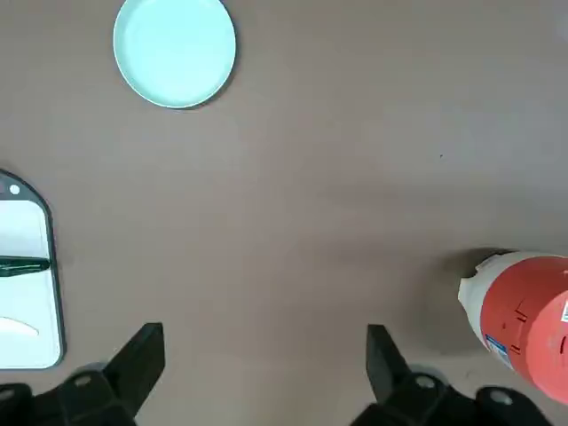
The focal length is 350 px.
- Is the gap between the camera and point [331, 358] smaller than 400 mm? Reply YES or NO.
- NO
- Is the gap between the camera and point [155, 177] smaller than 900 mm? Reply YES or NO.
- YES
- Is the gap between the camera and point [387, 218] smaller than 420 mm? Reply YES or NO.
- NO
